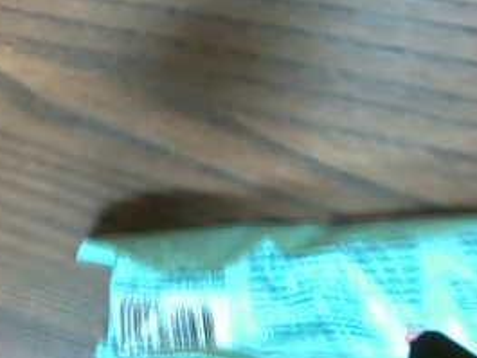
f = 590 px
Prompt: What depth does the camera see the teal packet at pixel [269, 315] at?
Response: 5.2 inches

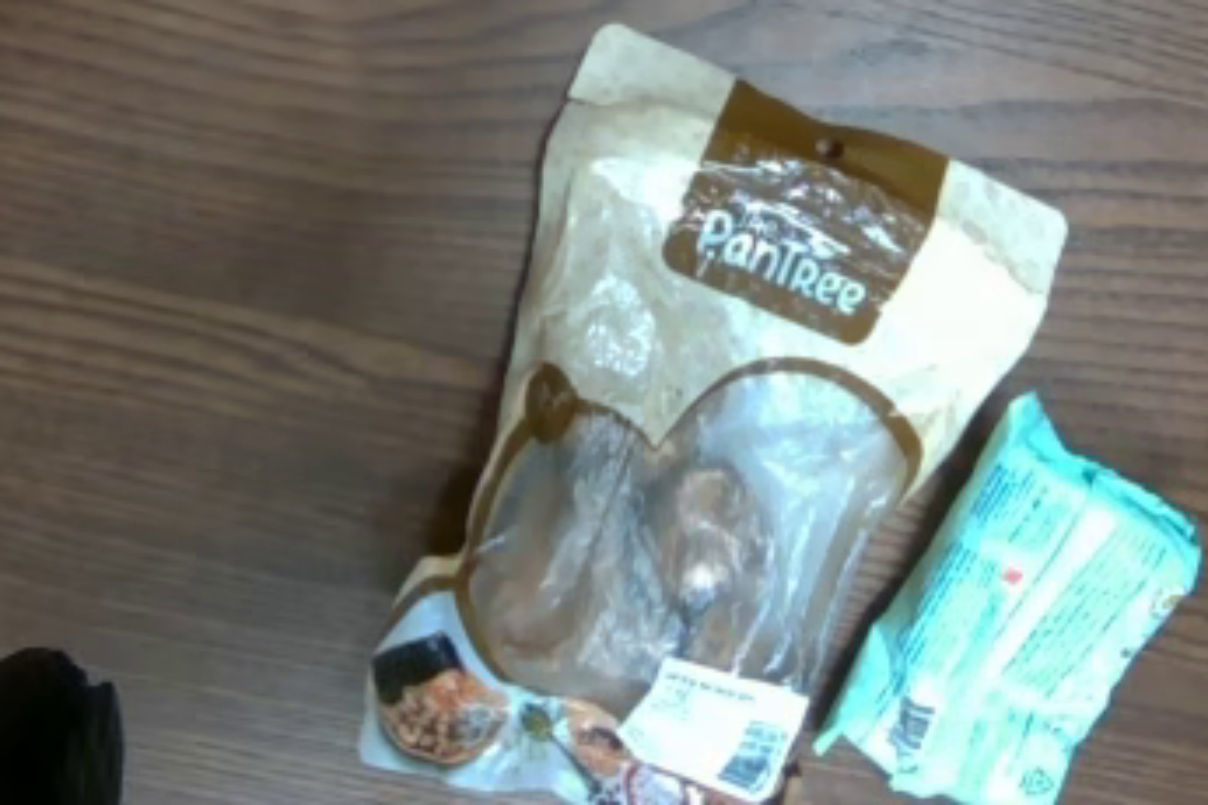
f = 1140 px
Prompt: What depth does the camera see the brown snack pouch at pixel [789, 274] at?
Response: 13.3 inches

